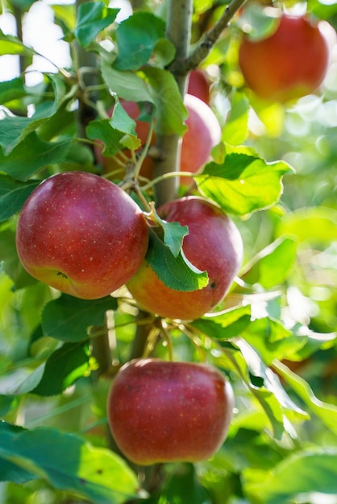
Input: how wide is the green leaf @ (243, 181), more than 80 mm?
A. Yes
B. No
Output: B
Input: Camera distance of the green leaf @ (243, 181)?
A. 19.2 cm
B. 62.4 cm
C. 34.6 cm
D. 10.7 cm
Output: B
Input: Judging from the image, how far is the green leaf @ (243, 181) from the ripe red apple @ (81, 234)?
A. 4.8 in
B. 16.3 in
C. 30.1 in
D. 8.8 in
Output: A
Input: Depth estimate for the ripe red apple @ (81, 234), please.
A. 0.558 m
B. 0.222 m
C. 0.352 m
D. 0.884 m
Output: A
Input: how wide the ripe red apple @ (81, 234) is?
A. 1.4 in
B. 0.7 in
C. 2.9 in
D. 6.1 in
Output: C
